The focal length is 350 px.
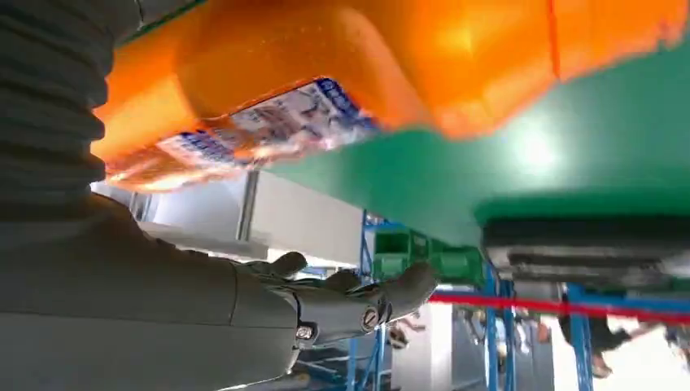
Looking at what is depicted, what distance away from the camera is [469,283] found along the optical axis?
223.2 centimetres

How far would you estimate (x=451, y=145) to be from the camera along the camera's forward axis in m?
0.264

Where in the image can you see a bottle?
(365, 72)
